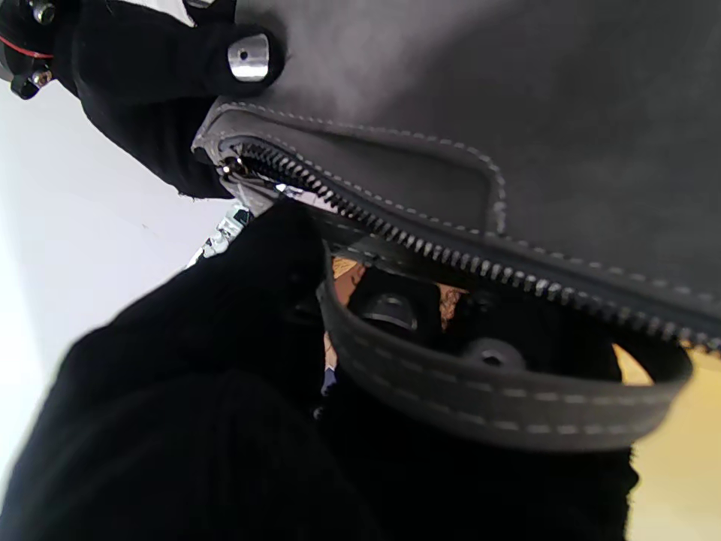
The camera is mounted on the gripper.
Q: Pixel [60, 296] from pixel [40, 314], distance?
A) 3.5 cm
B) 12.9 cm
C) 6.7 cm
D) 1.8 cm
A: C
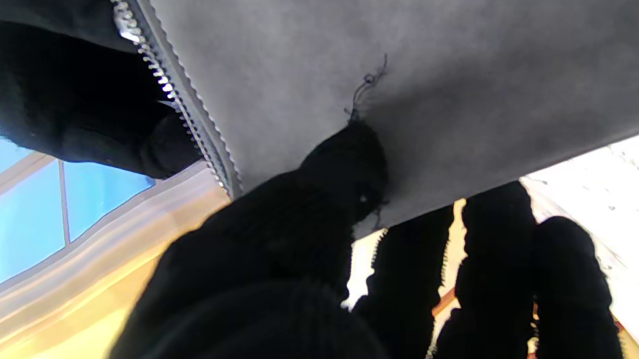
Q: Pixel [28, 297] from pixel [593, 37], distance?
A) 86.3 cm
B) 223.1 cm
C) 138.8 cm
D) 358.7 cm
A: A
